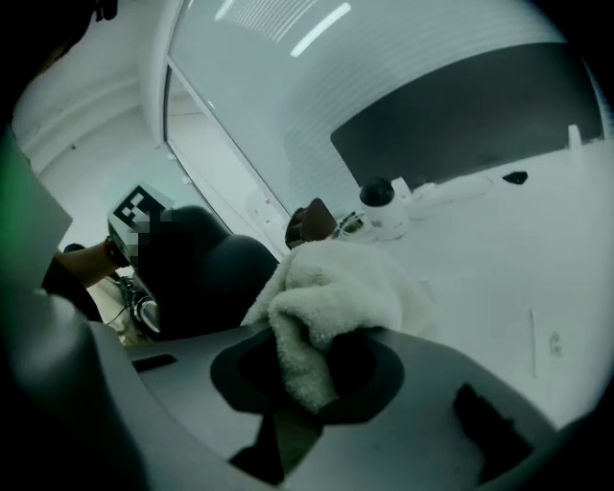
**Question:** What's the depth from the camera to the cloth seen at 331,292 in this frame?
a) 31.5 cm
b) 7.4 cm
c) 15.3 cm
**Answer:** b)

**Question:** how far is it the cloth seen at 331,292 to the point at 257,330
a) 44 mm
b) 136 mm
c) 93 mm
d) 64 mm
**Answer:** a)

